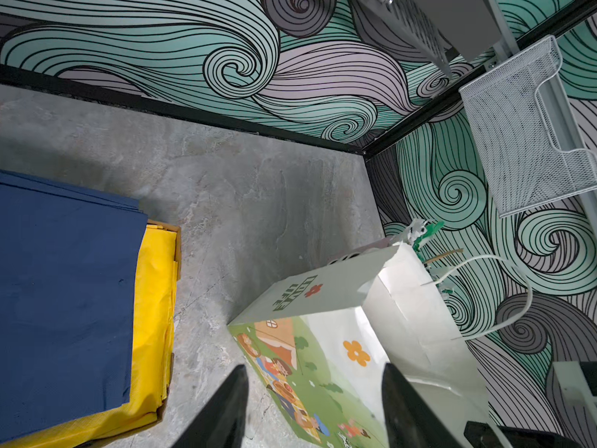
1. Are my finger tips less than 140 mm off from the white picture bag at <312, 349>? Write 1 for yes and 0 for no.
0
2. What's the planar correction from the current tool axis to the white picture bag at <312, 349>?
left 2 mm / down 128 mm
